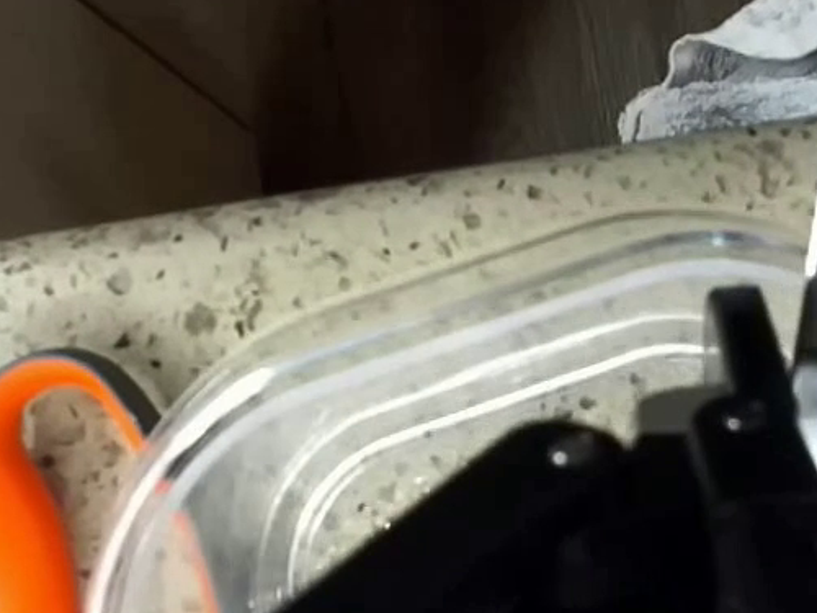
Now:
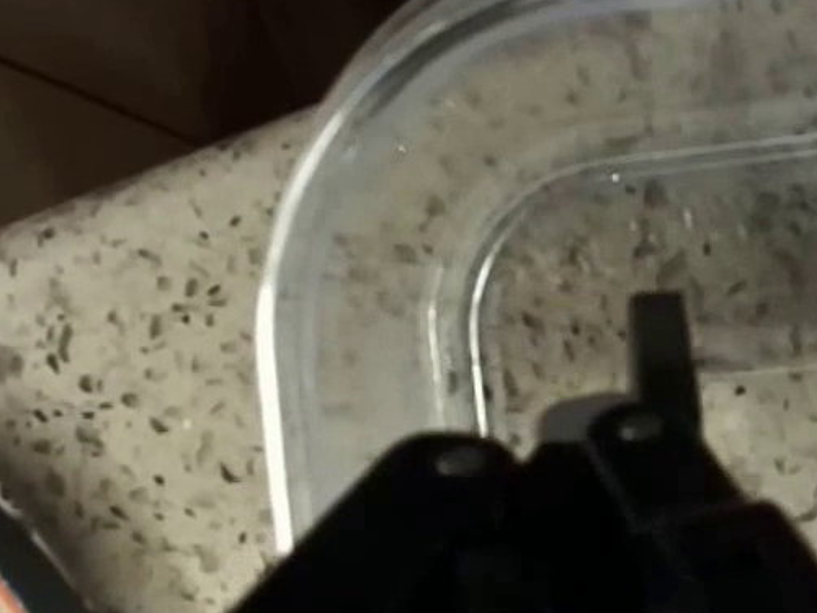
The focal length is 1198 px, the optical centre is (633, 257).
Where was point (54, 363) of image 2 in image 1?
[241, 329]
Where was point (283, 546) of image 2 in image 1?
[389, 520]
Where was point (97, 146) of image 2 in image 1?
[169, 116]
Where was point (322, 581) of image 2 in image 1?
on the gripper
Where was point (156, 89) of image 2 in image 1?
[225, 72]
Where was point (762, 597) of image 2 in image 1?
on the gripper
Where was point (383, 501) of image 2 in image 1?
on the gripper
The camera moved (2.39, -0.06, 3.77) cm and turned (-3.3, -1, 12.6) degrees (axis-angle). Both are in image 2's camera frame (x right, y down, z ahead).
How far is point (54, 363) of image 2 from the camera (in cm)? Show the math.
In image 1: (241, 329)
Lens distortion: small
With the camera's turn undone = (241, 329) rotated by (3.3, 1, -12.6) degrees = (283, 341)
Shift in x = 283 - 54 = 229 px
Pixels from centre = 283 - 633 = -350 px
Depth = (focal length * move right - pixels from centre * move ahead) / shift = (1198 * 2.39 - (-350) * 3.77) / 229 = (2863.22 - (-1319.5)) / 229 = 4182.72 / 229 = 18.3 cm
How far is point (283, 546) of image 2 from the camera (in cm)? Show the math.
In image 1: (389, 520)
Lens distortion: small
With the camera's turn undone = (389, 520) rotated by (3.3, 1, -12.6) degrees = (468, 492)
Shift in x = 468 - 283 = 185 px
Pixels from centre = 468 - 633 = -165 px
Depth = (focal length * move right - pixels from centre * move ahead) / shift = (1198 * 2.39 - (-165) * 3.77) / 185 = (2863.22 - (-622.05)) / 185 = 3485.27 / 185 = 18.8 cm
